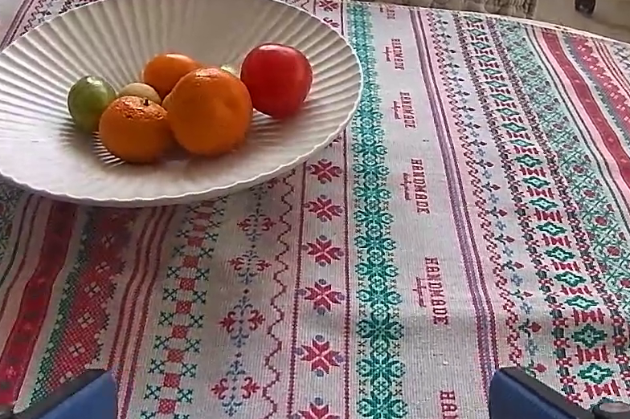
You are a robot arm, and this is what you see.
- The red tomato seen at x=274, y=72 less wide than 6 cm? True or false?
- true
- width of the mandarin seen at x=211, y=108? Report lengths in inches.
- Approximately 1.6 in.
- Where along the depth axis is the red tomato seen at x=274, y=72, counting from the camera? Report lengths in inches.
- The camera is 11.3 in from the red tomato seen at x=274, y=72.
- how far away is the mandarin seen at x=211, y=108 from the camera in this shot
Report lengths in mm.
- Roughly 266 mm.
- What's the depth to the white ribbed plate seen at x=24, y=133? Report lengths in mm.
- Roughly 279 mm.
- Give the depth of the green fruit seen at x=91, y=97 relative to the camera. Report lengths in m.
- The camera is 0.291 m from the green fruit seen at x=91, y=97.
